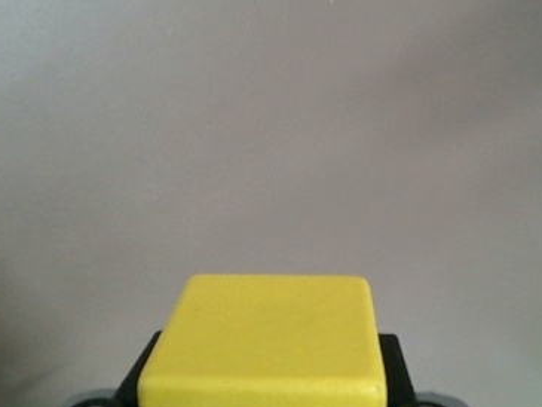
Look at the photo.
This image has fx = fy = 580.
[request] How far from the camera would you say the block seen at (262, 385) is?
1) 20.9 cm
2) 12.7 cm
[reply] 2)
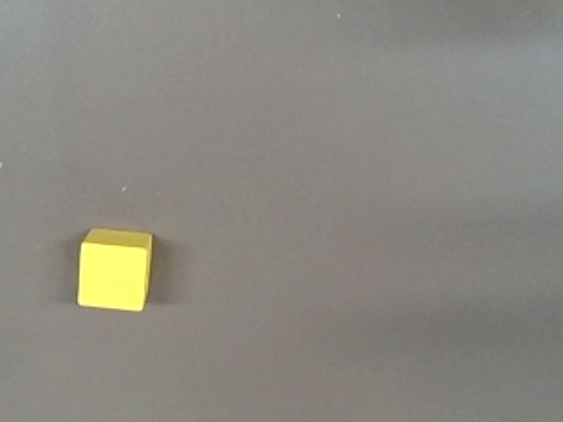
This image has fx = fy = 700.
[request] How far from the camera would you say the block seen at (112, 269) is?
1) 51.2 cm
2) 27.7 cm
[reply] 1)
